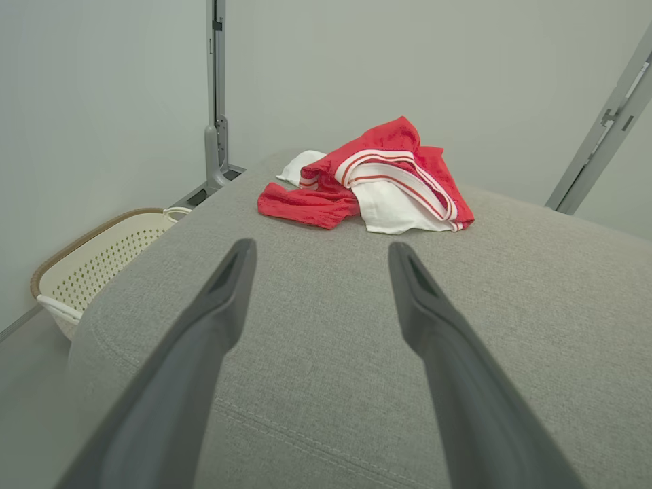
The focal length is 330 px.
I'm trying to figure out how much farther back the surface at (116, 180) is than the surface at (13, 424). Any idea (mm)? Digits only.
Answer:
183
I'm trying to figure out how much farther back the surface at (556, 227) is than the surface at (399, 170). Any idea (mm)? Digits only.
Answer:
71
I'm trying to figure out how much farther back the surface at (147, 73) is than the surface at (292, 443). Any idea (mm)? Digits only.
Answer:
394
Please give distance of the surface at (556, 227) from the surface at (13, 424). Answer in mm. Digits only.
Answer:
849
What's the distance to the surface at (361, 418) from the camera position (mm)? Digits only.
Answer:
248
